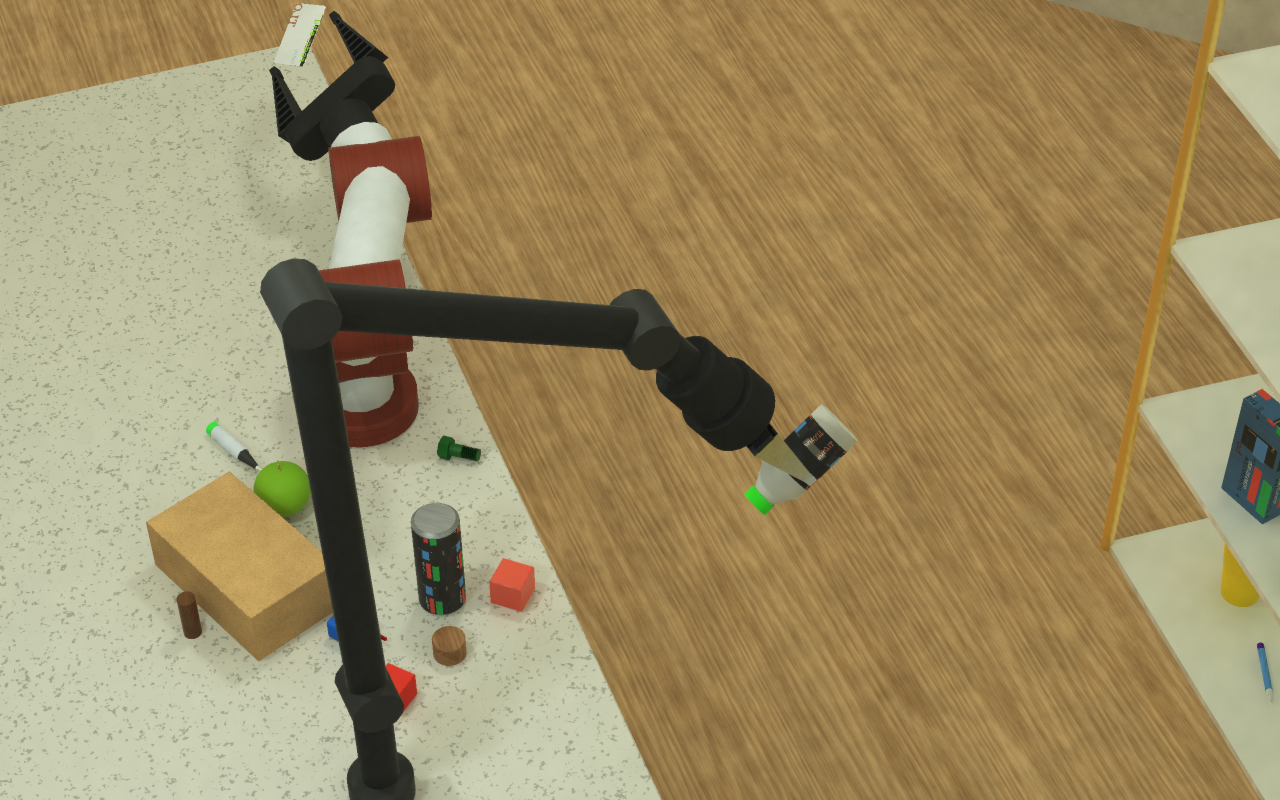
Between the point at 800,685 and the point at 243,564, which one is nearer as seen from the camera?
the point at 243,564

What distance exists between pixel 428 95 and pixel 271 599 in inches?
84.93

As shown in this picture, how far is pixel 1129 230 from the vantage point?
4200 millimetres

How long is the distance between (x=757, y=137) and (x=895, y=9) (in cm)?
51.6

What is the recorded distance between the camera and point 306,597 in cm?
253.2

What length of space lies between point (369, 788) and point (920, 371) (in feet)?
5.892

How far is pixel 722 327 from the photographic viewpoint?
4016mm

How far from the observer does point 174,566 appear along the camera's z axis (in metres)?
2.585

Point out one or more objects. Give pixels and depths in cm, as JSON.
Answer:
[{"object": "bottle", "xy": [812, 453], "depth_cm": 231.5}]

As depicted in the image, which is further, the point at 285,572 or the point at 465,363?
the point at 465,363

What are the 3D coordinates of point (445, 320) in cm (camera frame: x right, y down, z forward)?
(-16.7, -6.8, 199.1)

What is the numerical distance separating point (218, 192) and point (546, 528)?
2.789 feet

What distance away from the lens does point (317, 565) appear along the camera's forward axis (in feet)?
8.316

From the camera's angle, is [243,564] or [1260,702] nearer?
[243,564]

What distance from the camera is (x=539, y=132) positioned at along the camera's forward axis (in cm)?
441.4

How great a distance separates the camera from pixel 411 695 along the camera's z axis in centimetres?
248.5

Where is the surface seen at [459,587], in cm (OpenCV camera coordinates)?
(-20.0, 20.7, 255.8)

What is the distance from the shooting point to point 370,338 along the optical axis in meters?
2.515
